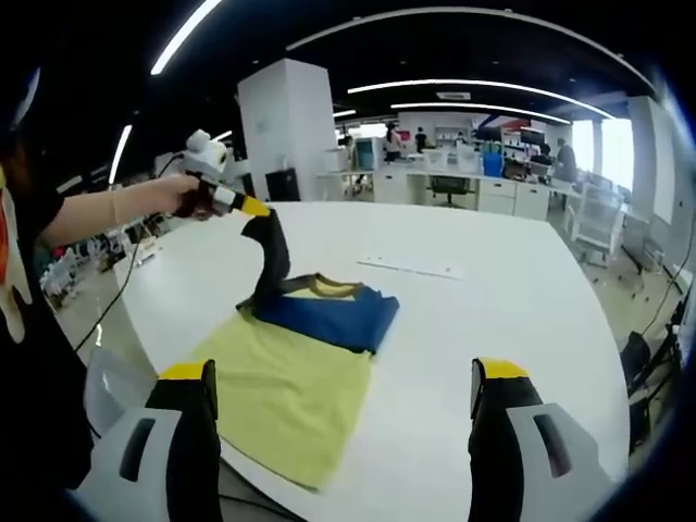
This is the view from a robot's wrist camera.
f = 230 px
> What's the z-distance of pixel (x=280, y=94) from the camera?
Pixel (x=280, y=94) has a depth from the camera of 2.398m.
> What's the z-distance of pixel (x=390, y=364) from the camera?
Pixel (x=390, y=364) has a depth from the camera of 0.345m.
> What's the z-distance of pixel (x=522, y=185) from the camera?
Pixel (x=522, y=185) has a depth from the camera of 1.648m.
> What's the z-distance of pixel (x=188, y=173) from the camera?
Pixel (x=188, y=173) has a depth from the camera of 0.294m.
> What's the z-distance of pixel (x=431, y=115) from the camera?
Pixel (x=431, y=115) has a depth from the camera of 5.612m.
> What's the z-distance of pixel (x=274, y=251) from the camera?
Pixel (x=274, y=251) has a depth from the camera of 0.380m.
